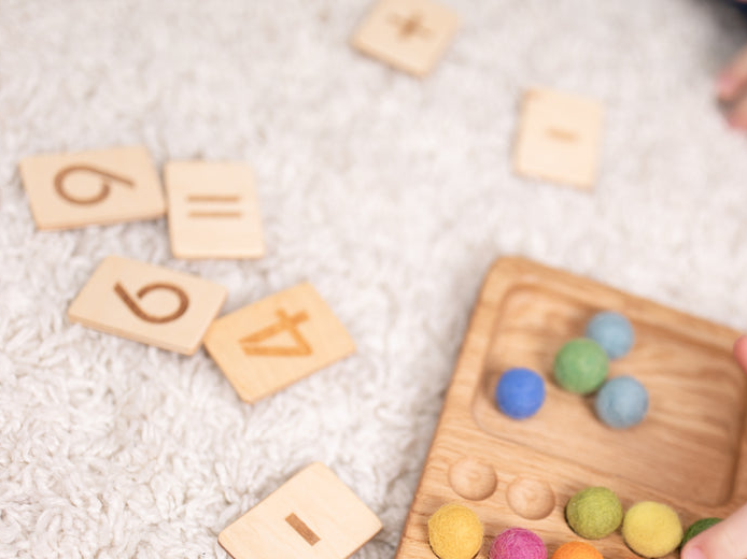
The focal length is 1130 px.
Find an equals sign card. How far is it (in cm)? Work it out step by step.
Location: (212, 211)
Edge pixels: (173, 160), (250, 257)
Apparent size = sqrt((250 - 173)**2 + (257 - 160)**2) = 124 px
True size ~ 5.6 cm
Distance from the camera = focal length * true size / apparent size = 1130 * 5.6 / 124 = 51.0 cm
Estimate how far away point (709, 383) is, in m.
0.505
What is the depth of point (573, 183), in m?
0.565
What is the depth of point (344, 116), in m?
0.564
